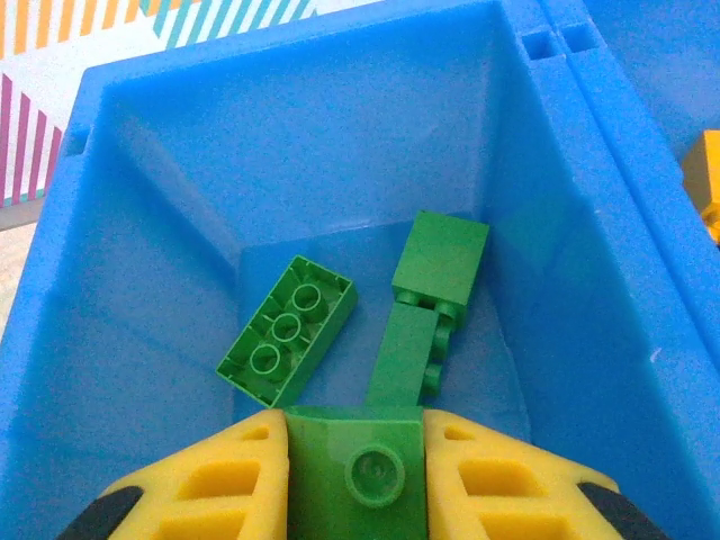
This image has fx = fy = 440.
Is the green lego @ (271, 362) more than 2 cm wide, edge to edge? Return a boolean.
True

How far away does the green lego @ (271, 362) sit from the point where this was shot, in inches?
I'd say 7.6 in.

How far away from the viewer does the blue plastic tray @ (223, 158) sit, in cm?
The blue plastic tray @ (223, 158) sits about 18.1 cm away.

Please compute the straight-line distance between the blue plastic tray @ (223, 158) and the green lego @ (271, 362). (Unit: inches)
~3.5 in

